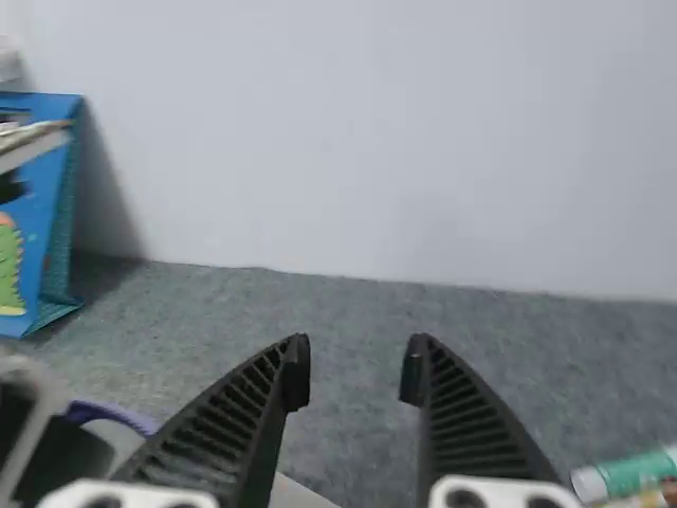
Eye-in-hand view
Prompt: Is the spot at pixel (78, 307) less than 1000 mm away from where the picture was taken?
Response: Yes

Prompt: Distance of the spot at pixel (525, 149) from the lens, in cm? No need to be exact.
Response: Somewhere near 42 cm.

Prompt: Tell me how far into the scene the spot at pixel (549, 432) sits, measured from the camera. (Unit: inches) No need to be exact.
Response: Estimated at 14 in.

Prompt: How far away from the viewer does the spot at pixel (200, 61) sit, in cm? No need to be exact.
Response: Estimated at 47 cm.

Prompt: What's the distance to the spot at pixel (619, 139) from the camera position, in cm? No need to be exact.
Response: The depth is 40 cm.

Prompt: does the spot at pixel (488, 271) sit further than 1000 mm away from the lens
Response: No

